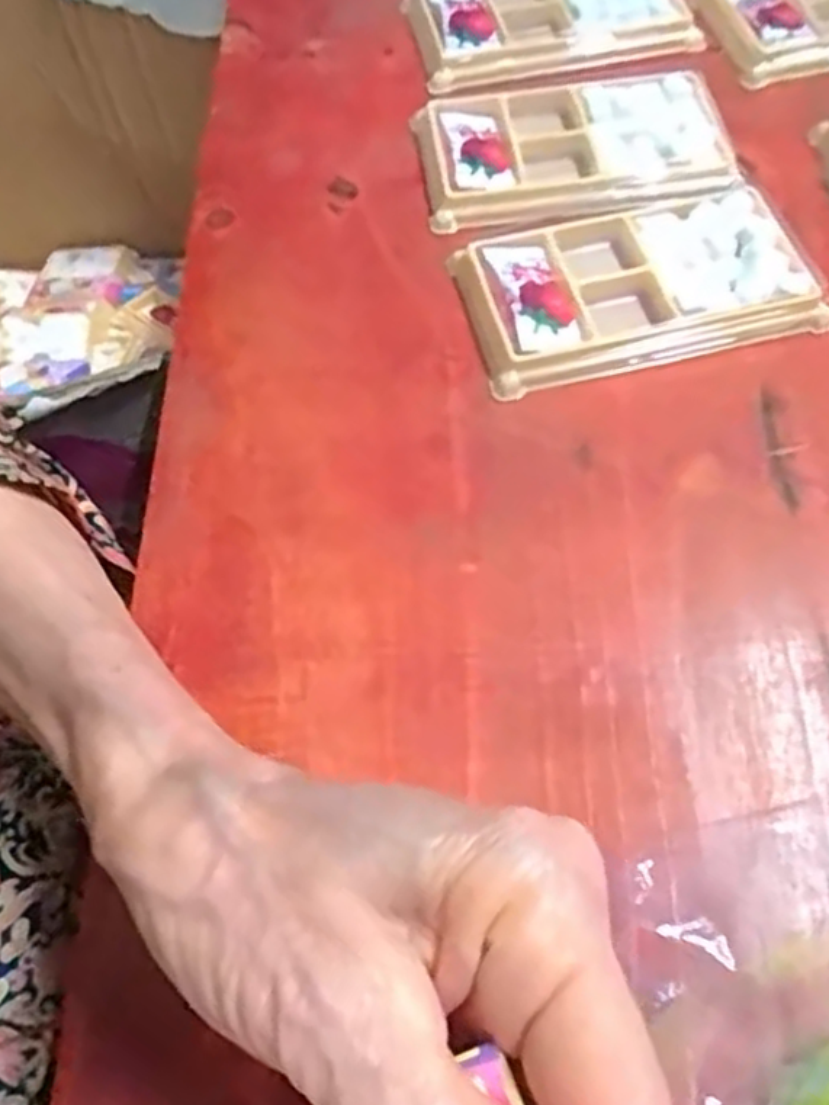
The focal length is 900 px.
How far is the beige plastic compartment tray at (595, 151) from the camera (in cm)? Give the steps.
Endpoints: (422, 166), (723, 127)
Actual size: about 13.7 cm
Apparent size = sqrt((723 - 422)^2 + (166 - 127)^2) = 304 px
Distance = focal length * actual size / apparent size = 900 * 13.7 / 304 = 40.6 cm
